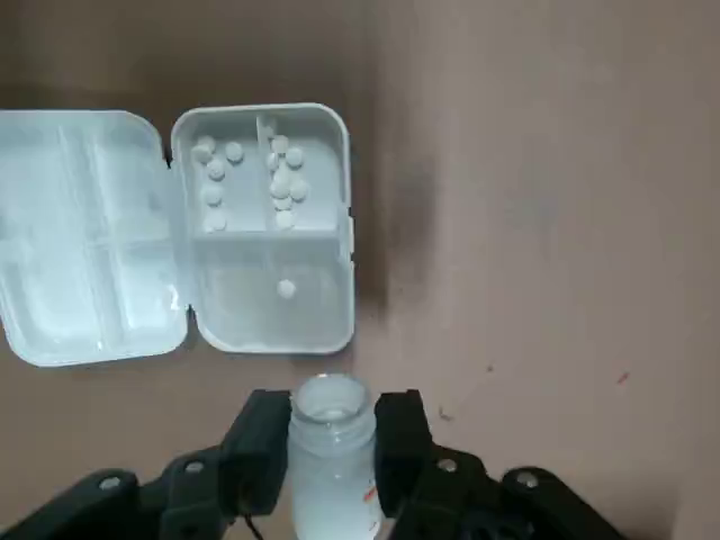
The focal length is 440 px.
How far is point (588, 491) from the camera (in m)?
0.270
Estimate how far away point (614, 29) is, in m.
0.188
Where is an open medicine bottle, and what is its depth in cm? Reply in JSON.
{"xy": [325, 477], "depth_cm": 12.0}
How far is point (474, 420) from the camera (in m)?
0.249
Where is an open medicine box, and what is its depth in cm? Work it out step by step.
Location: (231, 322)
Opposite edges: (173, 128), (178, 344)
Size in the image = √((178 − 173)² + (344 − 128)²) = 216 px
Physical size ≈ 9.8 cm
Depth = focal length × physical size / size in the image = 440 × 9.8 / 216 = 20.0 cm
